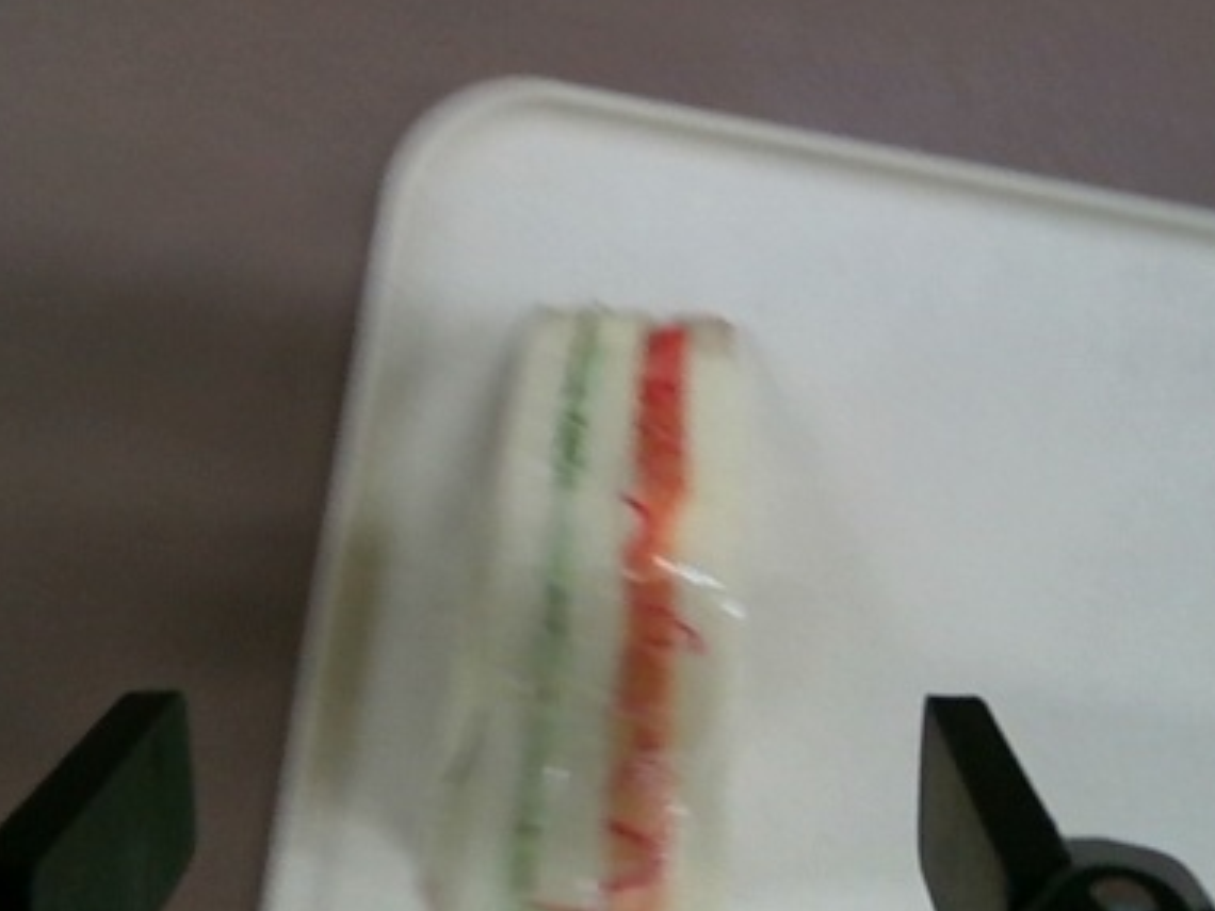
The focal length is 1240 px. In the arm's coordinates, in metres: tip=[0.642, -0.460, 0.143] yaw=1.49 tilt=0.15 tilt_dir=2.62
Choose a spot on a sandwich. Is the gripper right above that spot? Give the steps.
Sandwich: at (602, 650)
Going straight down, the gripper lands at: (567, 562)
Offset right in the image ~ 0.006 m
Offset up in the image ~ -0.017 m
Image right, in the arm's axes = (cos(yaw), sin(yaw)) = (cos(1.49), sin(1.49)) = (0.081, 0.997)
Image up, in the arm's axes = (-sin(yaw), cos(yaw)) = (-0.997, 0.081)
Move = offset right * image right + offset up * image up = 0.006 * (0.081, 0.997) + (-0.017) * (-0.997, 0.081) = (0.017, 0.005) m
Goal = tip + move = (0.642, -0.460) + (0.017, 0.005) = (0.659, -0.455) m
Length of the move = sqrt(0.017**2 + 0.005**2) = 0.018 m
Lined up (within 0.02 m)? 0.018 < 0.02, so yes
